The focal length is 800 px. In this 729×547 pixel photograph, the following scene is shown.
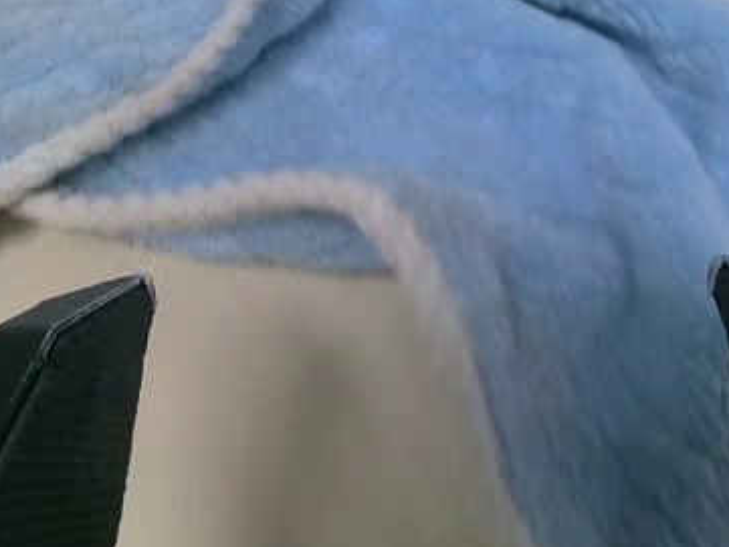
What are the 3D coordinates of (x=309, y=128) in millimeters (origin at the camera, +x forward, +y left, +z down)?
(189, 13, -35)

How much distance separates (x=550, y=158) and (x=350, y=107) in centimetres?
4.9

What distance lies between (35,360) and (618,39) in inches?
7.02

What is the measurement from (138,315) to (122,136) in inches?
3.41

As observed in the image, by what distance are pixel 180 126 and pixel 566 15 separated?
0.10 metres

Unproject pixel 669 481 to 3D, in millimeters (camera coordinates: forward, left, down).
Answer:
(130, -49, 34)

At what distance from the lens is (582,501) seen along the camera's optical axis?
12.5 centimetres

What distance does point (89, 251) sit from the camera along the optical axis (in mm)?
163

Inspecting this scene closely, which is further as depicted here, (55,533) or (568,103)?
(568,103)

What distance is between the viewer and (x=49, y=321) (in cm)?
7.7

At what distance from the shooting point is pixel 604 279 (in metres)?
0.16

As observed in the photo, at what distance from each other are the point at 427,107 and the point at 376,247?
5.2 centimetres

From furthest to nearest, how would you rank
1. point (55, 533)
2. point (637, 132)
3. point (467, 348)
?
point (637, 132) > point (467, 348) > point (55, 533)

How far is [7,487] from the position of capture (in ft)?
0.20

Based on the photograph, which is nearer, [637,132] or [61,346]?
[61,346]

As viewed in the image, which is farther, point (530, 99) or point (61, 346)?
point (530, 99)

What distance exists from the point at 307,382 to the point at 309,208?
3.7 cm

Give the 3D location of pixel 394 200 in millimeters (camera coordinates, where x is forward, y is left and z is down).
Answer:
(154, -6, -14)

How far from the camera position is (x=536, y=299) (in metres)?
0.15

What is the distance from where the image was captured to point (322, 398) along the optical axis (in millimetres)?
145

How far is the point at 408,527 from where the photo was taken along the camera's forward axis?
13.1cm

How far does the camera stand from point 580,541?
0.12 m

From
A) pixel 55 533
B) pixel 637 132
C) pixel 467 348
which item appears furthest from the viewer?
pixel 637 132
